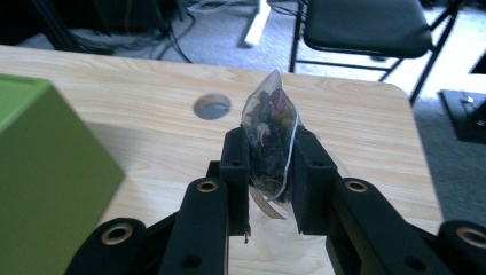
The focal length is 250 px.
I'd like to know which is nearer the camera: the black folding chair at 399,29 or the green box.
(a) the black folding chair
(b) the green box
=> (b) the green box
